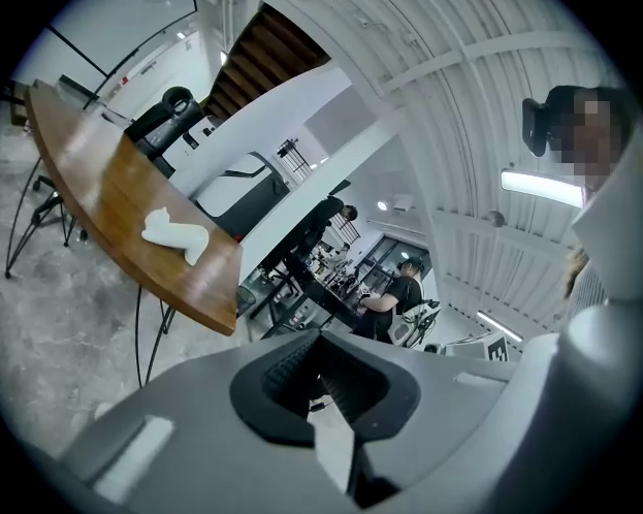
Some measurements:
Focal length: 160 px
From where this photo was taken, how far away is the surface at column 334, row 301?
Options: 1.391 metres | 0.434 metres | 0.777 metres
1.391 metres
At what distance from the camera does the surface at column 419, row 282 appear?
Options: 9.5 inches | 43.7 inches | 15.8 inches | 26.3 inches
43.7 inches
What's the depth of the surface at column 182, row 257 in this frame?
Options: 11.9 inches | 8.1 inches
11.9 inches
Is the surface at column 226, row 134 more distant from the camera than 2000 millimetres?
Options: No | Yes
No
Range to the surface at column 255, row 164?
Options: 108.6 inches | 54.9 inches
54.9 inches
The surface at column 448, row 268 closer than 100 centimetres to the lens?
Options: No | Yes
No
